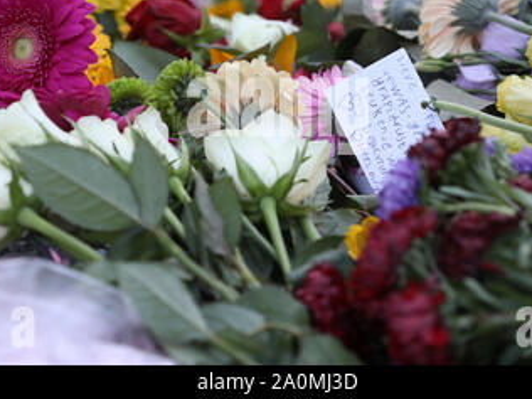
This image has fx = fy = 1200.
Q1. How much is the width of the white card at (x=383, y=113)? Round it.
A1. The estimated width of the white card at (x=383, y=113) is 3 inches.

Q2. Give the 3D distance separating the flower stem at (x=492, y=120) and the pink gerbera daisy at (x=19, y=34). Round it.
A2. A string stretched from the flower stem at (x=492, y=120) to the pink gerbera daisy at (x=19, y=34) would measure 12 inches.

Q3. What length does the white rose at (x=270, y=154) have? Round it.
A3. The estimate for the length of the white rose at (x=270, y=154) is 3 inches.

